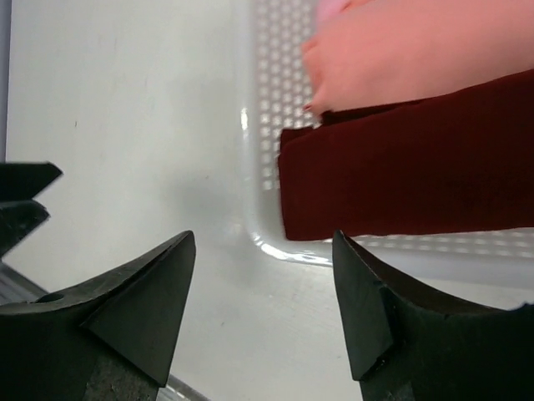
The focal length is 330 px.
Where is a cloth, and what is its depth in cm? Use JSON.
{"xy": [442, 163], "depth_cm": 17.6}
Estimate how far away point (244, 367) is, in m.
0.391
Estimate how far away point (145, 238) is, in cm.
45.7
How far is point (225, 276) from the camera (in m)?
0.394
